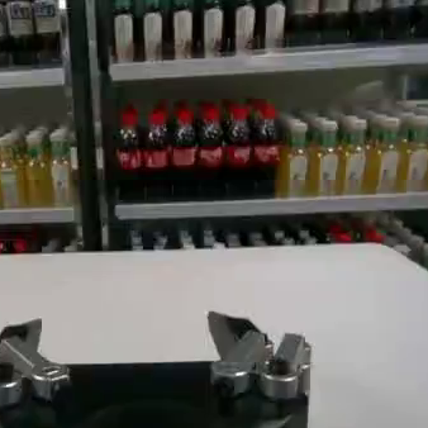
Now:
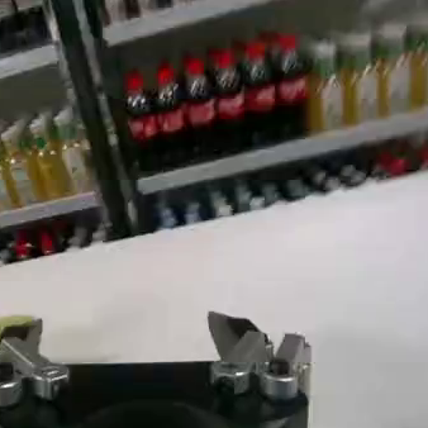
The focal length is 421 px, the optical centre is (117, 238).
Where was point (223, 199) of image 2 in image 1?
[189, 238]
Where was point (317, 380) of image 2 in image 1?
hidden
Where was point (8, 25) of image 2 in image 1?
[25, 43]
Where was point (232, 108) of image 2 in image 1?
[211, 158]
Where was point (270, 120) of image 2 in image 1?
[242, 176]
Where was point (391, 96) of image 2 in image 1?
[348, 178]
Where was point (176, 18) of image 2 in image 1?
[176, 70]
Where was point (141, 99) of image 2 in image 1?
[132, 134]
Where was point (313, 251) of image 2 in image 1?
[247, 289]
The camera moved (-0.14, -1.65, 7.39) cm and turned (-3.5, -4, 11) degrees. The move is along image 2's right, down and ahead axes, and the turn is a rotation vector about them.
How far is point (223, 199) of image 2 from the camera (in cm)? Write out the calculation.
In image 1: (189, 238)
Lens distortion: small
Corrected for the turn = (189, 238) rotated by (3.5, 4, -11) degrees = (216, 195)
Shift in x = 216 - 223 = -7 px, too small to triangulate
Depth by eye ≈ 113.4 cm
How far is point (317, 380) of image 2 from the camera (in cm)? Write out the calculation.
In image 1: hidden, so can't triangulate
Depth by eye ≈ 28.5 cm
